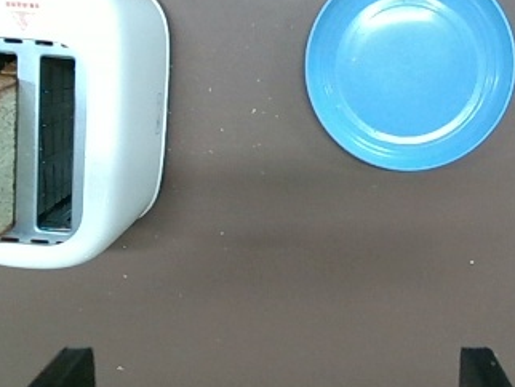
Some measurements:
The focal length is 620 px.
Does the toaster come before or after the image centre in a left-to-right scan?
Answer: before
Which side of the toaster do I nudge, right or left, so it ends up closer to the middle of the image?
Answer: left
